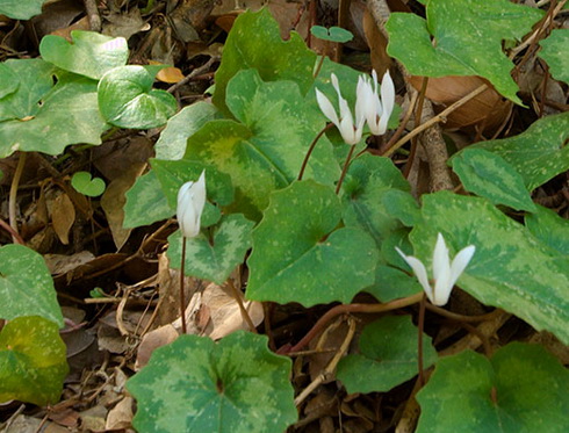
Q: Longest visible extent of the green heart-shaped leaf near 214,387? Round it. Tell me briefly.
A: Maybe 6 cm.
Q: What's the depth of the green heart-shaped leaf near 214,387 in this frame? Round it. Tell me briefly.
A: Somewhere near 40 cm.
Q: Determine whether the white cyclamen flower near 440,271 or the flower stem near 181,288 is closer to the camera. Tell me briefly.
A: The white cyclamen flower is closer to the camera.
